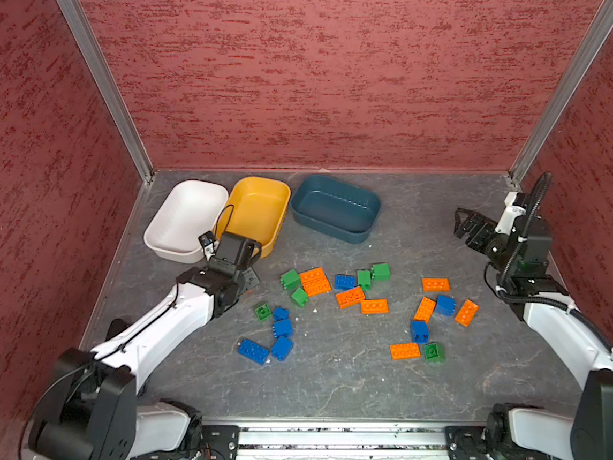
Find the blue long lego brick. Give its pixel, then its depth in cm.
(249, 349), 86.6 cm
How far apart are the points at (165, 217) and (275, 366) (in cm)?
51.9
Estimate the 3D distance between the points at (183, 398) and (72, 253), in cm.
42.2
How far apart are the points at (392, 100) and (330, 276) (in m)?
0.502
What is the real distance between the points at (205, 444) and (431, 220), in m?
0.789
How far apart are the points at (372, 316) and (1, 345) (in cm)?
74.3
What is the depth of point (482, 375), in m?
0.850
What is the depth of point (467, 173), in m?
1.252
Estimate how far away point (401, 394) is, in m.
0.826
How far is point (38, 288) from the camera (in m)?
0.792
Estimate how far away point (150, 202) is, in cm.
116.7
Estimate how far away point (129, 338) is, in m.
0.482
